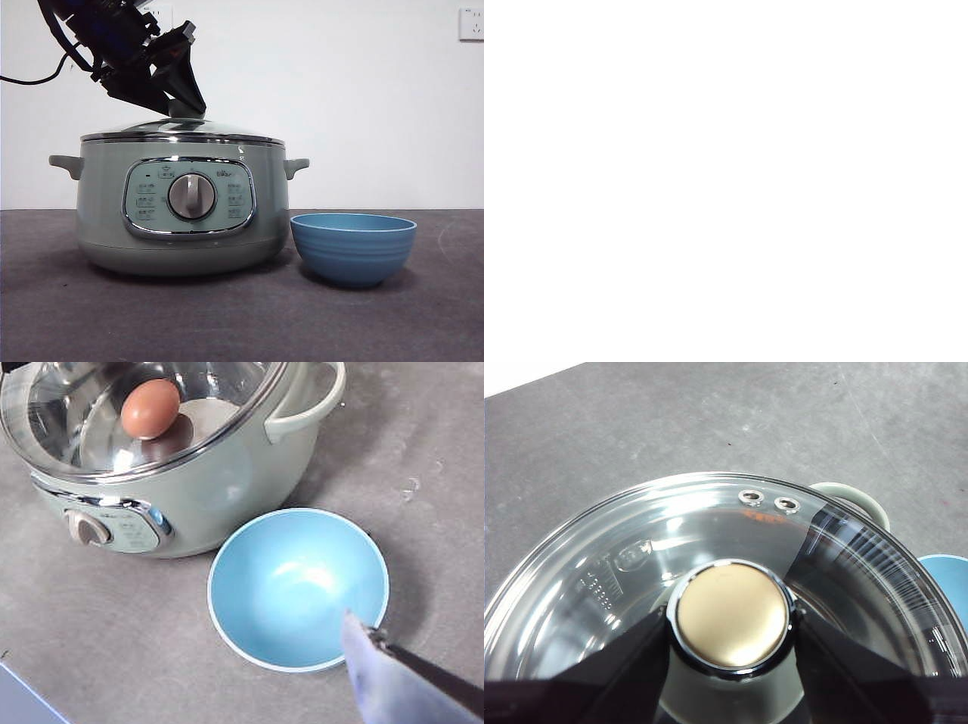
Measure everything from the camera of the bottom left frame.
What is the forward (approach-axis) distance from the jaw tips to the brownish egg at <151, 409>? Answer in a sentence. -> The forward distance from the fingertips along the tool axis to the brownish egg at <151, 409> is 326 millimetres.
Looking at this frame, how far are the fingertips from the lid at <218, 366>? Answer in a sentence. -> Measured at the fingertips, my distance to the lid at <218, 366> is 391 millimetres.
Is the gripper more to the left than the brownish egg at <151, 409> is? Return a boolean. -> false
